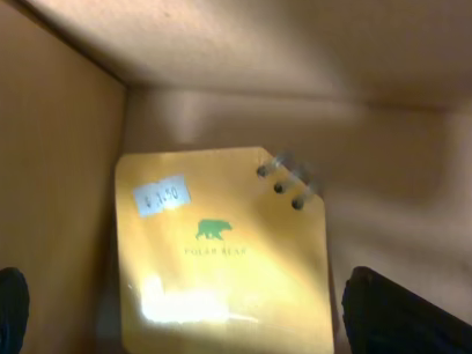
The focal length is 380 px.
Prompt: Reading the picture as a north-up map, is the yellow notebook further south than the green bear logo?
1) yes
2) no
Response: 1) yes

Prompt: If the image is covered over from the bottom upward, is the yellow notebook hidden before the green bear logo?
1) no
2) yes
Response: 2) yes

